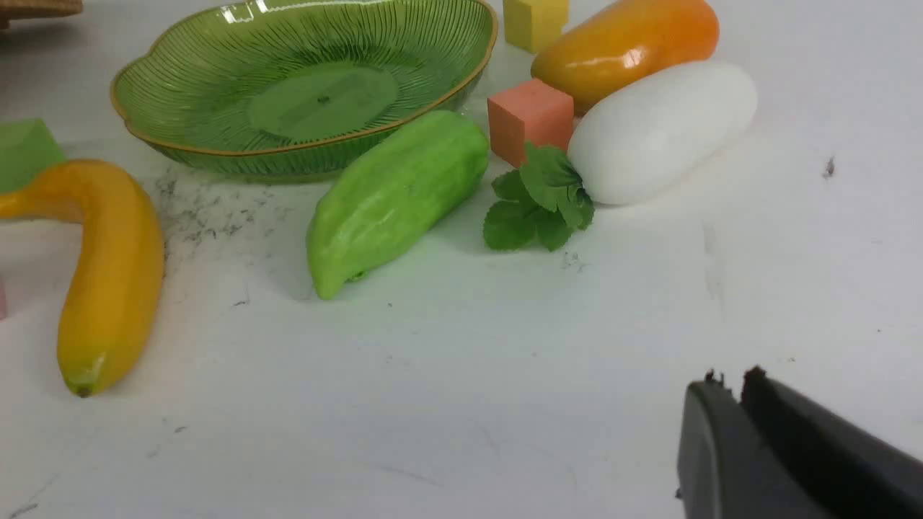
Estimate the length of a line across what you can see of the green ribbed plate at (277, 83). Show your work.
Physical size ≈ 22.8 cm
Edges: (111, 91), (470, 91)
Size in pixels = 470 − 111 = 359 px
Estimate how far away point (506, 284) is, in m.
0.31
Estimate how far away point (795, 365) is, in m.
0.26
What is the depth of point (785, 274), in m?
0.30
